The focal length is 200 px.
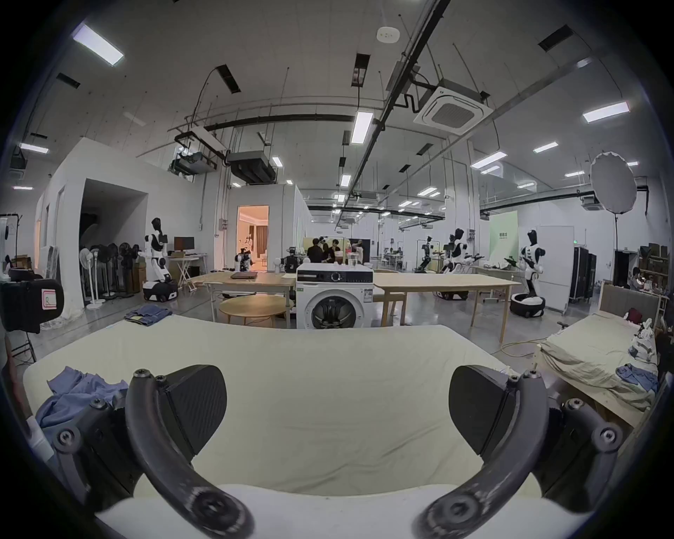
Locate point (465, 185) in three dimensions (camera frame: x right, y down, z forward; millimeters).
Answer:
(4363, -2843, 5477)

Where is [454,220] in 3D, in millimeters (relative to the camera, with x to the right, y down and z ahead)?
(3900, -1619, 5775)

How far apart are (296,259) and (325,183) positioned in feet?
21.738

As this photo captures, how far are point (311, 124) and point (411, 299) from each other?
20.170ft

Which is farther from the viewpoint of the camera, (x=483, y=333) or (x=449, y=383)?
(x=483, y=333)

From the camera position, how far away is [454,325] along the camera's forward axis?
2404mm

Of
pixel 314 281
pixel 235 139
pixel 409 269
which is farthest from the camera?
pixel 409 269

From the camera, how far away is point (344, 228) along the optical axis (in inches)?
309.77

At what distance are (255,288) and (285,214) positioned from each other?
5082mm

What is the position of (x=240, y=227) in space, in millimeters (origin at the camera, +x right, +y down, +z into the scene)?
(-3225, -1403, 6131)

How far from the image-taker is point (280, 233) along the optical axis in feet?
20.105

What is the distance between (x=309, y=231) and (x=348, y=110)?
4773 mm

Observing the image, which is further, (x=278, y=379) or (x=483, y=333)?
(x=483, y=333)

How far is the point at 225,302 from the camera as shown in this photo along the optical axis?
6.062ft

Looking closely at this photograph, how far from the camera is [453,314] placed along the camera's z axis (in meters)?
2.882

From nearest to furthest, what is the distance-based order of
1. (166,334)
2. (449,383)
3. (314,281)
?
(449,383), (166,334), (314,281)

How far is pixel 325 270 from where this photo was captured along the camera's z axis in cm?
144.5

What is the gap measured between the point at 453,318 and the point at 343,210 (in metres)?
6.070

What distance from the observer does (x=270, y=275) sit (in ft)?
5.854

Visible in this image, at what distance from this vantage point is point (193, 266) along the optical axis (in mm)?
4627

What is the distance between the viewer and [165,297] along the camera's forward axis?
2.693m

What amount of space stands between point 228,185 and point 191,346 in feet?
21.543
